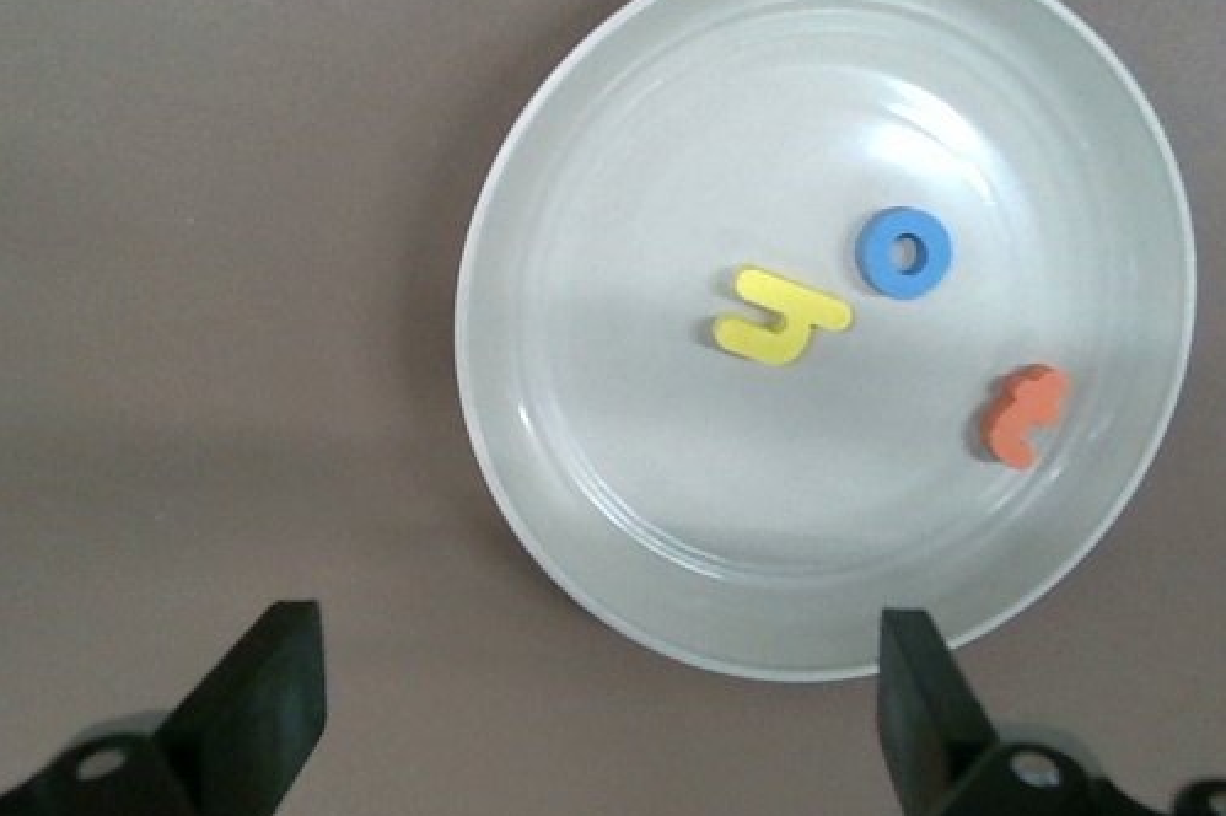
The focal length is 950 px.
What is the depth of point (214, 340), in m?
0.252
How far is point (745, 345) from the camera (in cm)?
26.1
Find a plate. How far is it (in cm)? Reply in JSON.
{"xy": [728, 502], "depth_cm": 27.5}
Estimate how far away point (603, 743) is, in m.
0.289
